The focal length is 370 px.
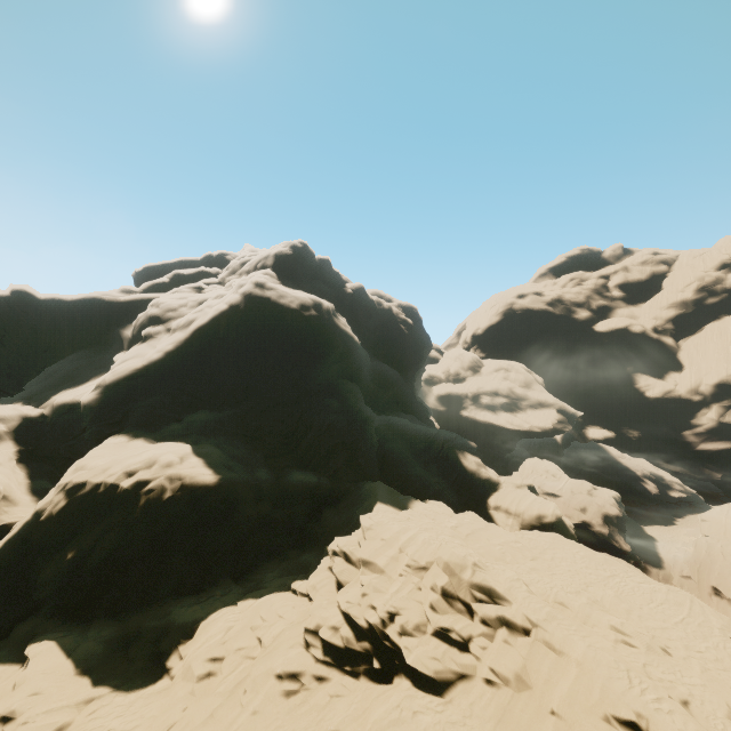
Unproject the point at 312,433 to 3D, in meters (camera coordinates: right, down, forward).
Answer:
(-4.60, 5.89, 31.67)

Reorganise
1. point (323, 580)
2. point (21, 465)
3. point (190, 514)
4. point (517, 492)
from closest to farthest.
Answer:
1. point (323, 580)
2. point (190, 514)
3. point (21, 465)
4. point (517, 492)

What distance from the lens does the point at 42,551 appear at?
60.2 feet

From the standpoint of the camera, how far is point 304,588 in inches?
711

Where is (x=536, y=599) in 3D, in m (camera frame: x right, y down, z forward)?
(7.02, 9.60, 15.02)

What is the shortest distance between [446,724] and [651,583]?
18.6 m

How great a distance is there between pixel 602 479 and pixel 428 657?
69.5 m

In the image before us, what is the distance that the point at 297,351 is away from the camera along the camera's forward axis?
1346 inches

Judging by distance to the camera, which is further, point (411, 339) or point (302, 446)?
point (411, 339)

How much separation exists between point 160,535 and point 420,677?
46.9ft

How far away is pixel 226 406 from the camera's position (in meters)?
31.9

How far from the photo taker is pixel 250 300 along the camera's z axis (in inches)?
1410

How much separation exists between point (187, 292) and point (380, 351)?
26913mm

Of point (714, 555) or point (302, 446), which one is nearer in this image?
point (302, 446)

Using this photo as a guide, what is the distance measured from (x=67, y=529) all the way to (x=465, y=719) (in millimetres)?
19868

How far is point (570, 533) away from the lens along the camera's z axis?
108 ft

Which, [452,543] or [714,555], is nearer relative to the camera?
[452,543]

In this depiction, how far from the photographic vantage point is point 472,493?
3859 centimetres

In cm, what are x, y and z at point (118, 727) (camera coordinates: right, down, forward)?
(-862, 1260, 1273)

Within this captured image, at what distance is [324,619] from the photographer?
1498 centimetres

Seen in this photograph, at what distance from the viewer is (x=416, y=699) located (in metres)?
11.8

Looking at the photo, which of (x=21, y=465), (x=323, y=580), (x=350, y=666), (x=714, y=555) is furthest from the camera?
(x=714, y=555)

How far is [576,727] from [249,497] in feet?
62.0
